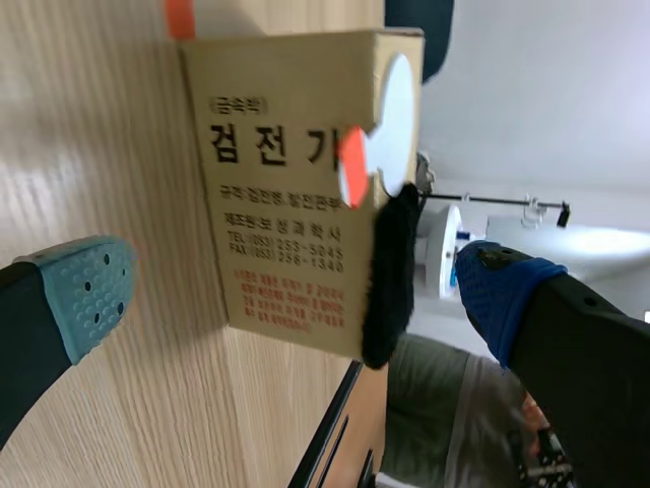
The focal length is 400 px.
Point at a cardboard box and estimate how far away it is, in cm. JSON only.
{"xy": [276, 99], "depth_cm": 18.8}
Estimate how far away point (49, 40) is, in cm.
14.8
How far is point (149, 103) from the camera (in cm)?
19.3
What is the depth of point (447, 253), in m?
2.317
